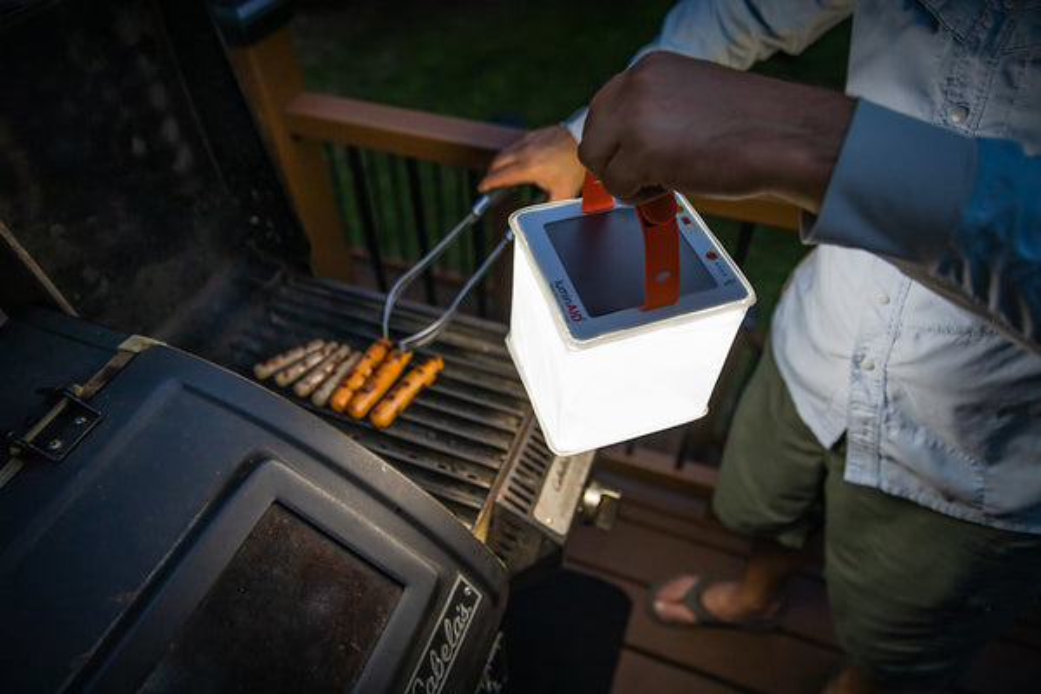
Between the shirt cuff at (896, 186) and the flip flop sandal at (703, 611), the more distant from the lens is the flip flop sandal.
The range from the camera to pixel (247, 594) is sixty centimetres.
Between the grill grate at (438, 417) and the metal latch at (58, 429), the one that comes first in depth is the metal latch.
